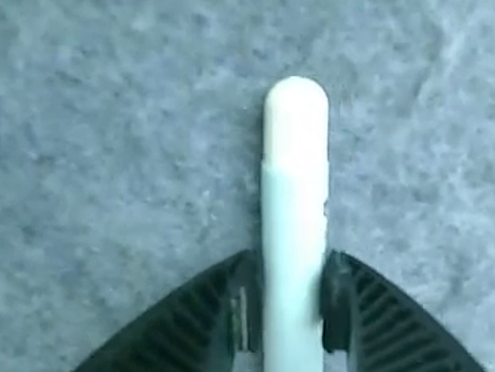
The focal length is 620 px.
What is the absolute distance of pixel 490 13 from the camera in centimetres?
10.2

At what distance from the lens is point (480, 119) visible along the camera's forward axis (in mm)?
109

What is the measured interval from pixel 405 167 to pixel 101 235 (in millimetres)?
60

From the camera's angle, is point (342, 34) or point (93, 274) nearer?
point (342, 34)

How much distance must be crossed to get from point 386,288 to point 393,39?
0.044 m

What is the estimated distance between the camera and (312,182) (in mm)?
114

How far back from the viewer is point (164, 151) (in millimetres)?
118

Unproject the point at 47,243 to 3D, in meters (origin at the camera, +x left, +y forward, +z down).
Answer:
(0.039, 0.128, 0.011)

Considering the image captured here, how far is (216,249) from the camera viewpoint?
0.408ft

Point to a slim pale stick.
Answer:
(294, 169)

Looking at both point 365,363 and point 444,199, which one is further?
point 444,199

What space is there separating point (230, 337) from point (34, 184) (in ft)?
0.157

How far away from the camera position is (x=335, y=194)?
4.63 inches

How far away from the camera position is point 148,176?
120 mm

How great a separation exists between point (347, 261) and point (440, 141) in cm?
2.8

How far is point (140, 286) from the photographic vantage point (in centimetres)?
12.9

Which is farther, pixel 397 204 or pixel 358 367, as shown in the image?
pixel 397 204

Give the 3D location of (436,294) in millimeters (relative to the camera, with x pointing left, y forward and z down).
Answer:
(-38, 123, 22)
